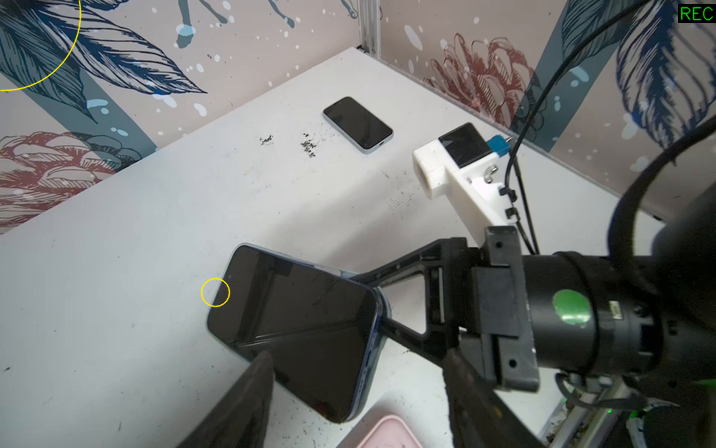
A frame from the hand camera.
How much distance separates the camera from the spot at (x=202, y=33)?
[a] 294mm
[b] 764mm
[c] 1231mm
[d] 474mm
[d]
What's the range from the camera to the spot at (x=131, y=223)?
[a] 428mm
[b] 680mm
[a]
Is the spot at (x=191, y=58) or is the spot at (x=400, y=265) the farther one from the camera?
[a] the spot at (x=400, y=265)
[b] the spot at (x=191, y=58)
[b]
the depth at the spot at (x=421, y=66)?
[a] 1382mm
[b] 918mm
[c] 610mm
[c]
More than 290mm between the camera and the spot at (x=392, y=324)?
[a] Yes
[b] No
[b]
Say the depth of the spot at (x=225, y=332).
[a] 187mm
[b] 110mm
[a]
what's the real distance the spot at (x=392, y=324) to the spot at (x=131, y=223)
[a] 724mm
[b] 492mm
[b]
